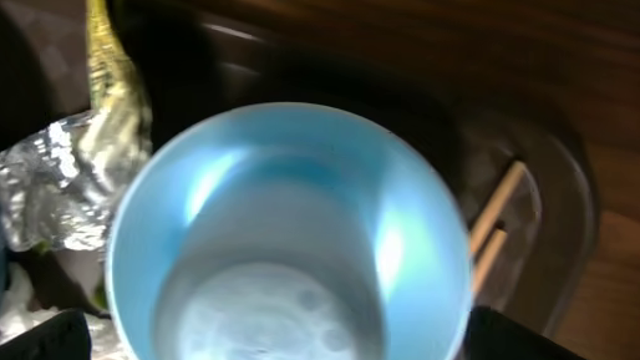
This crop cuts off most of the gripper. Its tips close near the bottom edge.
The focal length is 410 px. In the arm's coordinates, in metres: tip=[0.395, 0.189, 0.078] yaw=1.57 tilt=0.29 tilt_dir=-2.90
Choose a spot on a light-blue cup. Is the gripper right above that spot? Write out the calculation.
Light-blue cup: pixel (289, 272)
Spot straight below the gripper: (266, 343)
Gap right in the picture ≈ 0.005 m
Gap up in the picture ≈ 0.017 m
Picture right, in the arm's axes = (cos(yaw), sin(yaw)) = (cos(1.57), sin(1.57)) = (0.001, 1.000)
Picture up, in the arm's axes = (-sin(yaw), cos(yaw)) = (-1.000, 0.001)
Move = gap right · picture right + gap up · picture up = 0.005 · (0.001, 1.000) + 0.017 · (-1.000, 0.001) = (-0.017, 0.005) m
New position = tip + move = (0.395, 0.189) + (-0.017, 0.005) = (0.378, 0.194) m
Length of the move = √((-0.017)² + 0.005²) = 0.018 m
Lined up (within 0.02 m)? 0.018 < 0.02, so yes
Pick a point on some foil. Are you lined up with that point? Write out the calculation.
Foil: pixel (65, 172)
Spot straight below the gripper: (266, 343)
Gap right in the picture ≈ -0.095 m
Gap up in the picture ≈ 0.031 m
Picture right, in the arm's axes = (cos(yaw), sin(yaw)) = (cos(1.57), sin(1.57)) = (0.001, 1.000)
Picture up, in the arm's axes = (-sin(yaw), cos(yaw)) = (-1.000, 0.001)
Move = gap right · picture right + gap up · picture up = -0.095 · (0.001, 1.000) + 0.031 · (-1.000, 0.001) = (-0.031, -0.095) m
New position = tip + move = (0.395, 0.189) + (-0.031, -0.095) = (0.364, 0.094) m
Length of the move = √((-0.031)² + (-0.095)²) = 0.100 m
Lined up (within 0.02 m)? 0.100 ≥ 0.02, so no
